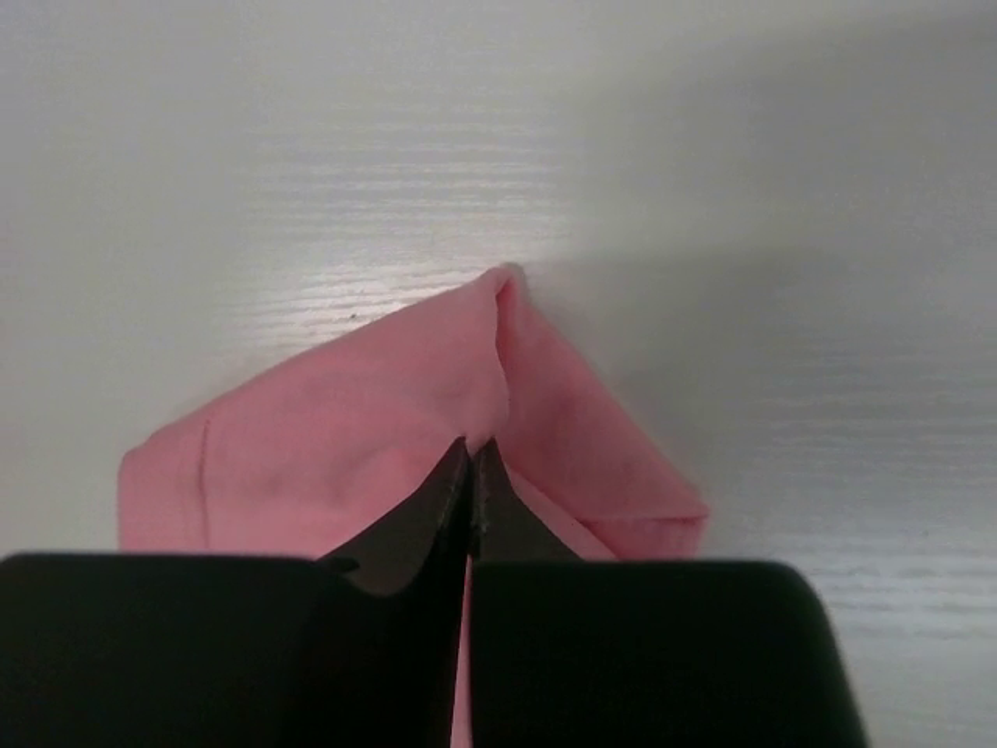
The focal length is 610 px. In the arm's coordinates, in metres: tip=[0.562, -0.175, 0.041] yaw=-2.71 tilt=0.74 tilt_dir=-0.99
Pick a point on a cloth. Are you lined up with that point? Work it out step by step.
Cloth: pixel (299, 458)
Spot straight below the gripper: (478, 440)
Offset right in the picture ≈ -0.049 m
Offset up in the picture ≈ -0.007 m
Picture right, in the arm's axes = (cos(yaw), sin(yaw)) = (cos(-2.71), sin(-2.71)) = (-0.908, -0.418)
Picture up, in the arm's axes = (-sin(yaw), cos(yaw)) = (0.418, -0.908)
Move = offset right × picture right + offset up × picture up = -0.049 × (-0.908, -0.418) + (-0.007) × (0.418, -0.908) = (0.042, 0.027) m
New position = tip + move = (0.562, -0.175) + (0.042, 0.027) = (0.604, -0.148) m
Distance to move = √(0.042² + 0.027²) = 0.050 m
Lined up (within 0.02 m)? 0.050 ≥ 0.02, so no
